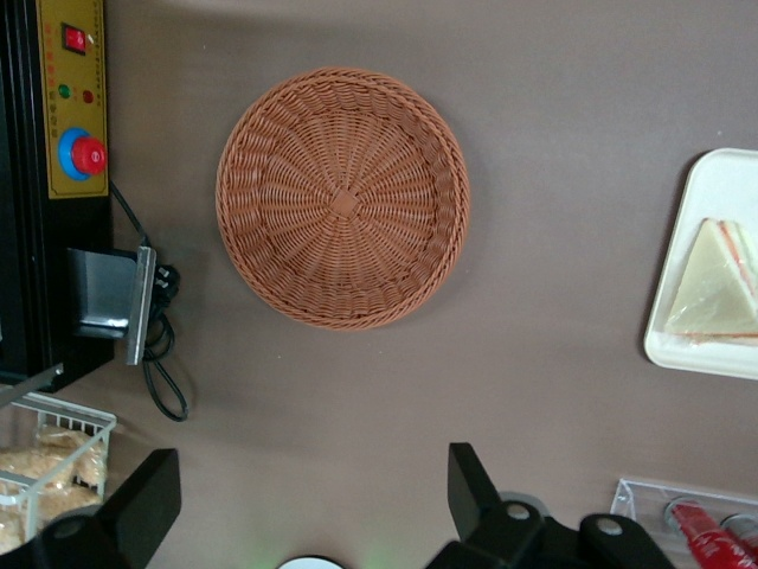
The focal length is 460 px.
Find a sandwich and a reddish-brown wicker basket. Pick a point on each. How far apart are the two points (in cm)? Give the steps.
Sandwich: at (717, 295), depth ≈ 55.2 cm
Reddish-brown wicker basket: at (344, 180), depth ≈ 55.3 cm
Difference in the image plane ≈ 47.2 cm
Depth difference = 55.3 - 55.2 = 0.1 cm
Distance = sqrt(difference in the image plane^2 + depth difference^2) = sqrt(47.2^2 + 0.1^2) = 47.2 cm
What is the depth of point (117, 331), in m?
0.585
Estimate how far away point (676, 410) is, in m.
0.599
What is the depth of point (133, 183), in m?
0.595
